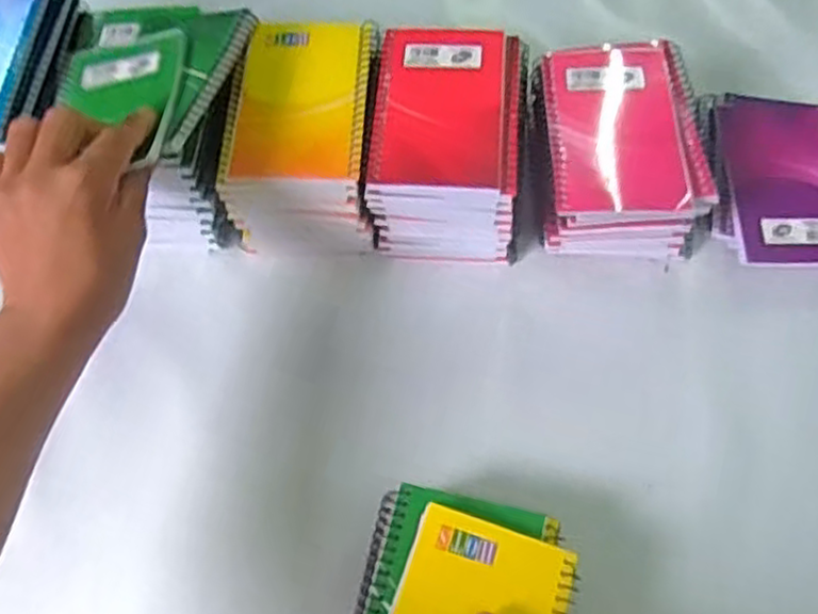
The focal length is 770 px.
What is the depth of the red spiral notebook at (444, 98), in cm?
49.0
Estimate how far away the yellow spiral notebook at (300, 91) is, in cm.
49.4
